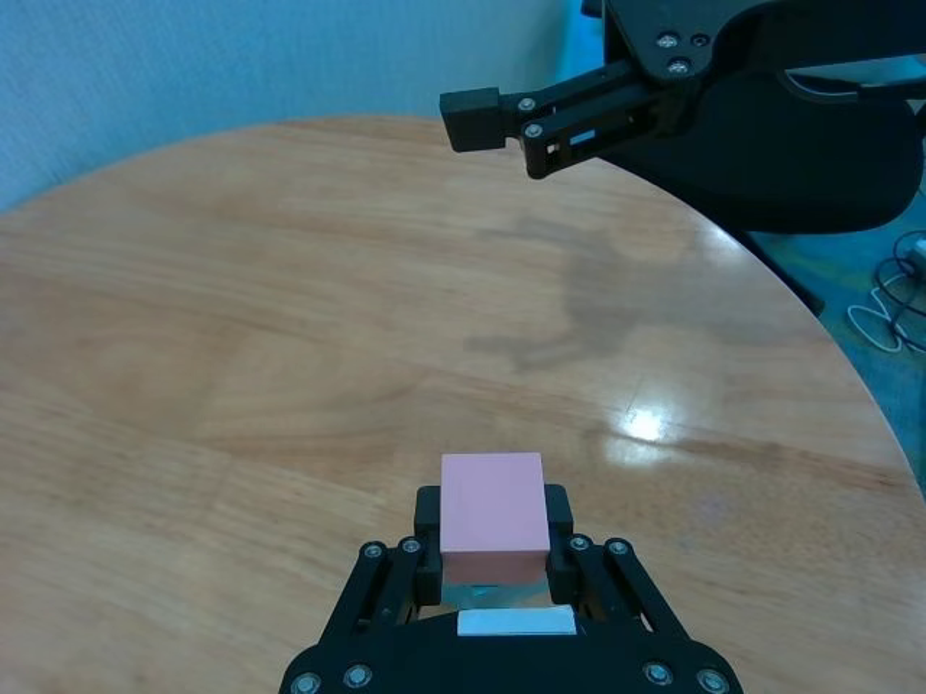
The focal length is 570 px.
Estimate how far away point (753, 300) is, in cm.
32.7
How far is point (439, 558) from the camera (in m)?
0.146
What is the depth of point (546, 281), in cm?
34.1
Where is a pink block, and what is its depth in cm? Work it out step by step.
Location: (494, 505)
Edge pixels: (494, 453), (494, 583)
Apparent size = 583 - 453 = 130 px
Real size ≈ 3.7 cm
Distance from the camera = focal length · real size / apparent size = 570 · 3.7 / 130 = 16.2 cm
